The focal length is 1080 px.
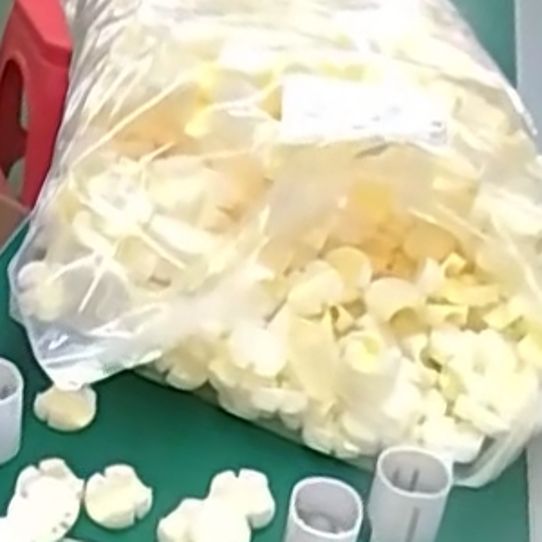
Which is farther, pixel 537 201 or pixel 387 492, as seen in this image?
pixel 537 201

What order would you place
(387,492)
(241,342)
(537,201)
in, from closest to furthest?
(387,492) → (241,342) → (537,201)

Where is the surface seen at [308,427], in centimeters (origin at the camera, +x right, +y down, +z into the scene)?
(1.7, 7.1, 50.2)

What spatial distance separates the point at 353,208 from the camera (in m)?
0.56

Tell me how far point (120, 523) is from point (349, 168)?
0.18 meters

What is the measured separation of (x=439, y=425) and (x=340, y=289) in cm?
7.8

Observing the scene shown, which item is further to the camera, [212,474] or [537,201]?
[537,201]

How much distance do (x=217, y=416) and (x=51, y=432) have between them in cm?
7.7

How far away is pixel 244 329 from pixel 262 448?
53mm

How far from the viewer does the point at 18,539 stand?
0.42m

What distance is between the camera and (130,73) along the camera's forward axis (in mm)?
542

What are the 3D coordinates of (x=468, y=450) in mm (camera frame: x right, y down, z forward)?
(89, 80, 498)

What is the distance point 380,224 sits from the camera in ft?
1.87

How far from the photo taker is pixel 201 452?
48.4cm

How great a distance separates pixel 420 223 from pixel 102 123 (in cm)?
17.1

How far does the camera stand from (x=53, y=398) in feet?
1.61

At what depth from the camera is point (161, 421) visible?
0.50 meters

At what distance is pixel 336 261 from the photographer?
21.24 inches

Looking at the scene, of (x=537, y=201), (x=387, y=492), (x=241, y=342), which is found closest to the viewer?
(x=387, y=492)

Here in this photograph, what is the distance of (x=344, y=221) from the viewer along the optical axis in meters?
0.56

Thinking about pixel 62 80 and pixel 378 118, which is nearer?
pixel 378 118

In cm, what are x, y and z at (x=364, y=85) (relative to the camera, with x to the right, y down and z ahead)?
(4.5, -9.0, 51.9)

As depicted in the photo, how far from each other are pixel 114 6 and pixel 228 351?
25.0cm
